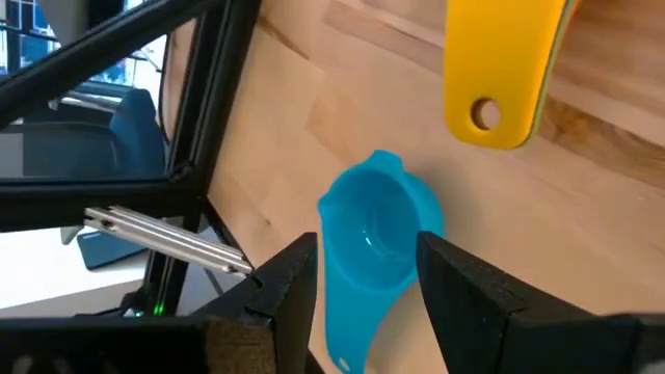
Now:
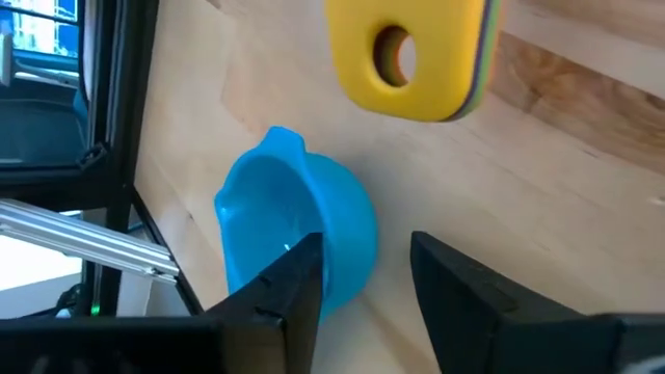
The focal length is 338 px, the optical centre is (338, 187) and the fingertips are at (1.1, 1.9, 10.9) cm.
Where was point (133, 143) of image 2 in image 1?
[211, 162]
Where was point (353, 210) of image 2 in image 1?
[434, 207]
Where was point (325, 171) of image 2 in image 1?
[415, 179]
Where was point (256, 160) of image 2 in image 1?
[361, 172]
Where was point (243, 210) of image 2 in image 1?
[343, 210]
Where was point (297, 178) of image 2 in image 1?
[397, 186]
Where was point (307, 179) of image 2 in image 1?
[405, 187]
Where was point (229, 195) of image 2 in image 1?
[332, 198]
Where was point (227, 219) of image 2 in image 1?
[329, 216]
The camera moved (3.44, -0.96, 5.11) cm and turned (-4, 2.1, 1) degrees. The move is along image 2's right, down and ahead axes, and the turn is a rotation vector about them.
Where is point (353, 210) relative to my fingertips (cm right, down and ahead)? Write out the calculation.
Same point in image 1: (434, 207)
Lens distortion: small
Corrected for the turn = (434, 207) rotated by (4, -2.1, -1) degrees = (421, 182)
Disparity in x = 421 - 353 = 68 px
Pixels from centre = 421 - 338 = 83 px
Depth = (focal length * move right - pixels from centre * move ahead) / disparity = (338 * 3.44 - 83 * 5.11) / 68 = (1162.72 - 424.13) / 68 = 738.59 / 68 = 10.9 cm
Right of the camera = (x - centre x) * depth / focal length = (353 - 338) * 10.9 / 338 = 0.5 cm
Down from the camera = (y - centre y) * depth / focal length = (210 - 187) * 10.9 / 338 = 0.7 cm
From the fingertips = (right, down, depth) - fingertips = (0.5, 0.7, 10.9) - (1.1, 1.9, 10.9) = (-0.6, -1.2, 0.0) cm
Between the fingers? maybe
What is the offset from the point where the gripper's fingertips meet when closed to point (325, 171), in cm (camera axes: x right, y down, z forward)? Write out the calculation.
Same point in image 1: (415, 179)
Lens distortion: small
Corrected for the turn = (415, 179) rotated by (4, -2.1, -1) degrees = (402, 154)
Disparity in x = 402 - 325 = 77 px
Pixels from centre = 402 - 338 = 64 px
Depth = (focal length * move right - pixels from centre * move ahead) / disparity = (338 * 3.44 - 64 * 5.11) / 77 = (1162.72 - 327.04) / 77 = 835.68 / 77 = 10.9 cm
Right of the camera = (x - centre x) * depth / focal length = (325 - 338) * 10.9 / 338 = -0.4 cm
Down from the camera = (y - centre y) * depth / focal length = (171 - 187) * 10.9 / 338 = -0.5 cm
From the fingertips = (right, down, depth) - fingertips = (-0.4, -0.5, 10.9) - (1.1, 1.9, 10.9) = (-1.5, -2.4, 0.0) cm
Between the fingers? no
